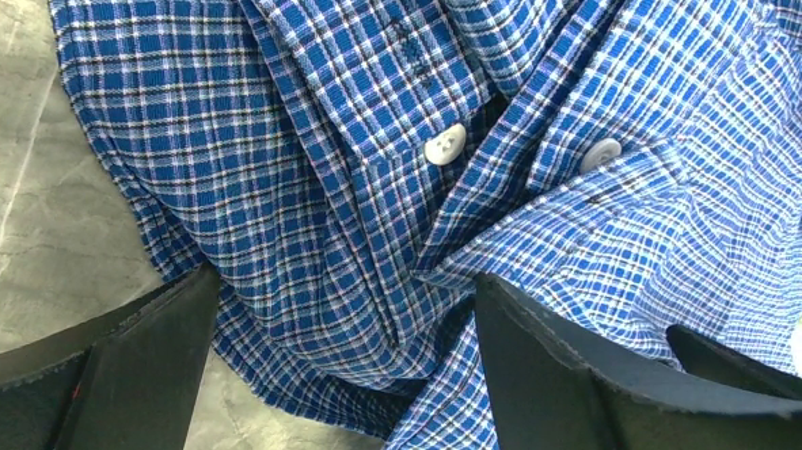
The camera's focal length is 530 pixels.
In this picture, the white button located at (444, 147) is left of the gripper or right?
Hmm, right.
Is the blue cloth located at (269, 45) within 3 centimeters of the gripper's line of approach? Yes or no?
No.
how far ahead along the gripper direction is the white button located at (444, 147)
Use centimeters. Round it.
I'd say 2 centimeters.
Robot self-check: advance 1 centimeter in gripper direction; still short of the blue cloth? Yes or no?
Yes.
